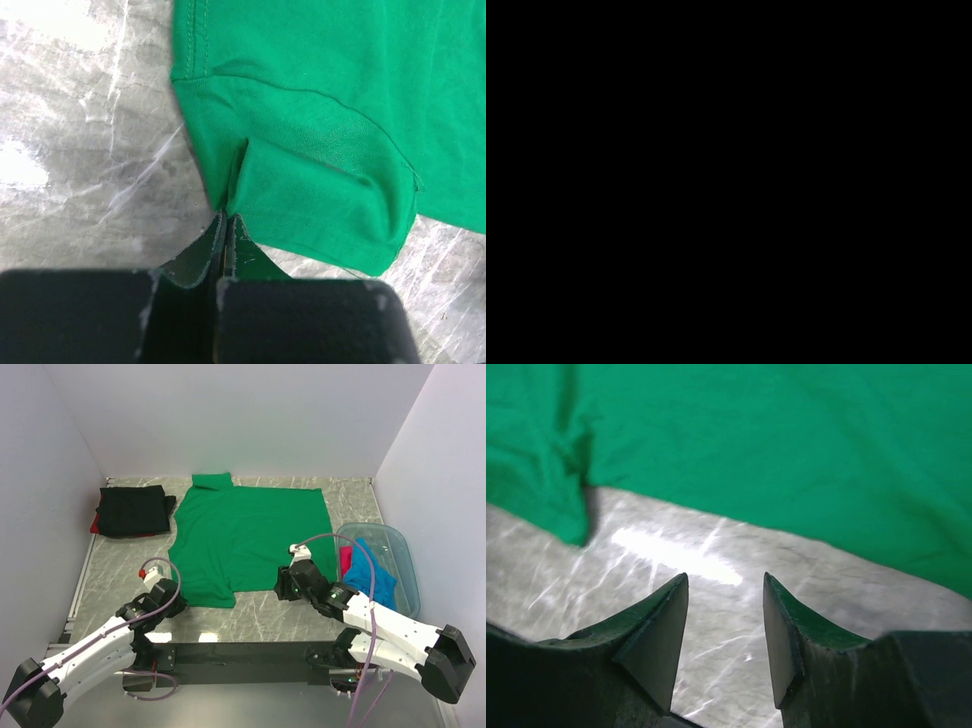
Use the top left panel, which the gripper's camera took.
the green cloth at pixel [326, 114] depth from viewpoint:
0.173 m.
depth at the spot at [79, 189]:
0.127 m.
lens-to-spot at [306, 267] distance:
0.206 m.
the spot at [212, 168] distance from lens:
0.150 m.
